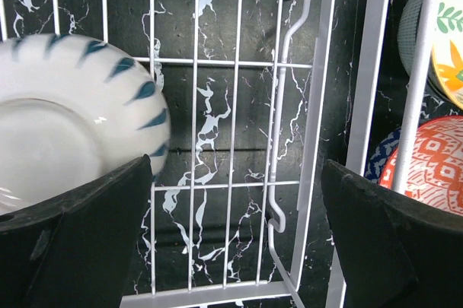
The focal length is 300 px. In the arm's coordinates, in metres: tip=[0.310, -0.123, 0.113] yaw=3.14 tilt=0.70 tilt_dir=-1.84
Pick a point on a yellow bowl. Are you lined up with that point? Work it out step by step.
Yellow bowl: pixel (461, 42)
Going straight down, the gripper lands at: (210, 128)
Offset right in the picture ≈ 0.199 m
Offset up in the picture ≈ 0.068 m
Picture right, in the arm's axes = (cos(yaw), sin(yaw)) = (cos(3.14), sin(3.14)) = (-1.000, 0.002)
Picture up, in the arm's axes = (-sin(yaw), cos(yaw)) = (-0.002, -1.000)
Move = offset right × picture right + offset up × picture up = 0.199 × (-1.000, 0.002) + 0.068 × (-0.002, -1.000) = (-0.199, -0.068) m
Goal = tip + move = (0.310, -0.123) + (-0.199, -0.068) = (0.111, -0.191) m
Distance to move = √((-0.199)² + (-0.068)²) = 0.210 m
Lined up (within 0.02 m)? 0.210 ≥ 0.02, so no
